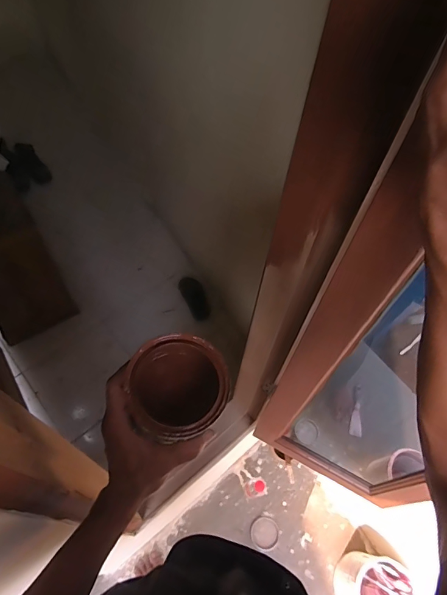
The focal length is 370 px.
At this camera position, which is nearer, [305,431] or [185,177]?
[305,431]

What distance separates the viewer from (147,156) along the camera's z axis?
2118 millimetres

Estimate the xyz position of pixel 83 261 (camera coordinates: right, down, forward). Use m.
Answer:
(-0.747, -0.190, 1.996)

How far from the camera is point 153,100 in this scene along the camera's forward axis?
2.066 metres

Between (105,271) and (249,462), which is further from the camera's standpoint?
(105,271)

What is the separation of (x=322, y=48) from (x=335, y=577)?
4.556 feet

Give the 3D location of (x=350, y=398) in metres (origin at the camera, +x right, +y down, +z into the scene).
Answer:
(0.487, 0.387, 1.433)

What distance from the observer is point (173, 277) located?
1.931m

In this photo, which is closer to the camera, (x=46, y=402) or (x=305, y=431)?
(x=305, y=431)

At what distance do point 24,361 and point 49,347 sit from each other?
11.6 cm

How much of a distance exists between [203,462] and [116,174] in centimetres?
171.8

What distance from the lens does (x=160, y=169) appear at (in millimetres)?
2087

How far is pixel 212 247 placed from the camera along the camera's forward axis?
1.901 meters

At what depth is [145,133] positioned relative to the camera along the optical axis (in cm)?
211.4

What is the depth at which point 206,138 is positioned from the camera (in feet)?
6.344

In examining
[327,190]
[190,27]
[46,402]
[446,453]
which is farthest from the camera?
[190,27]

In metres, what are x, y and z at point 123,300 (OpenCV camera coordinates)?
(-0.482, 0.013, 1.807)

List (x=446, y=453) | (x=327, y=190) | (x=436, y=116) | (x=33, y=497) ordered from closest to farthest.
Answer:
(x=436, y=116) → (x=446, y=453) → (x=33, y=497) → (x=327, y=190)

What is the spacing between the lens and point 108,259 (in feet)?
6.708

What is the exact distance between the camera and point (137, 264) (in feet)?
6.540

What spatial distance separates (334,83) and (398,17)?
73 mm

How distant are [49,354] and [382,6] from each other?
1700mm

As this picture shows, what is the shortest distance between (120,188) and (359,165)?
6.481 feet
